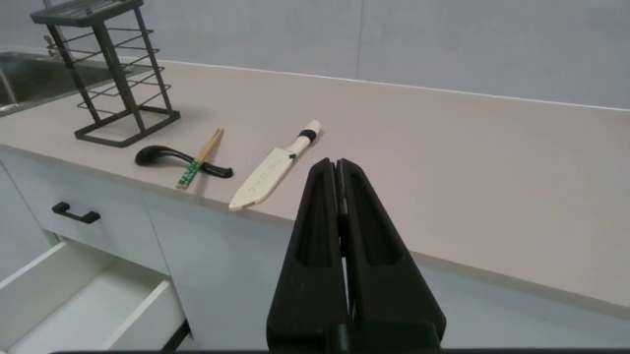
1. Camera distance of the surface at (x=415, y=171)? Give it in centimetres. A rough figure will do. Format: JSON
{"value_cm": 49}
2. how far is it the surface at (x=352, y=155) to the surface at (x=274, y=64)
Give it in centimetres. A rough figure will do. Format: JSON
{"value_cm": 56}
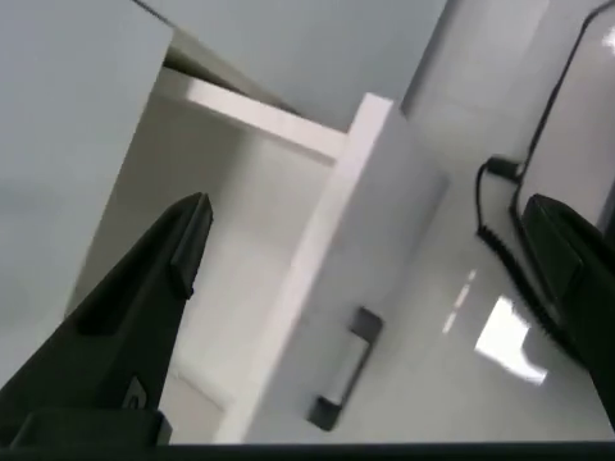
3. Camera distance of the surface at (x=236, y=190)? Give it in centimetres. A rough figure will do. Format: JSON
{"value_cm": 49}
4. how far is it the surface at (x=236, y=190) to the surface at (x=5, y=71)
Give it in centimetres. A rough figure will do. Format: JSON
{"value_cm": 27}
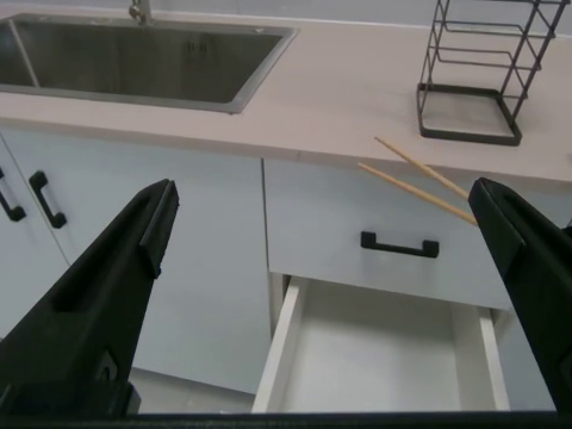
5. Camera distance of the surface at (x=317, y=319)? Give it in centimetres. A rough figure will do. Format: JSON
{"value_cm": 75}
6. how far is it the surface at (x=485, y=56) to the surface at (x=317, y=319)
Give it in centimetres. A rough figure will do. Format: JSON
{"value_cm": 60}
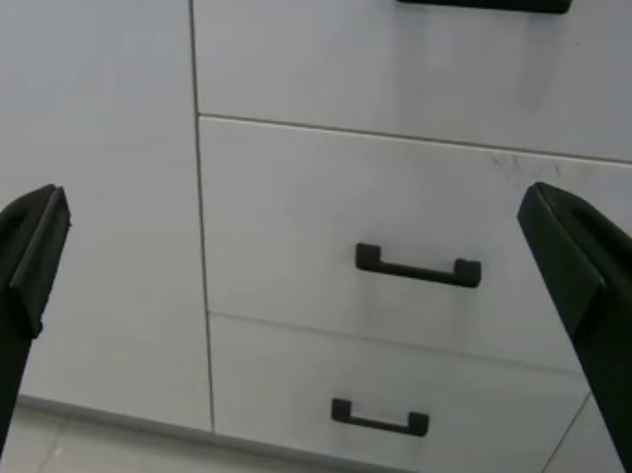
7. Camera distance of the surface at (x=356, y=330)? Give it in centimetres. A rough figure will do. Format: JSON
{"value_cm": 58}
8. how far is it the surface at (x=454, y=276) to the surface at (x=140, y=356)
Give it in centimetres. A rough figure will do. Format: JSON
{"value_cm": 34}
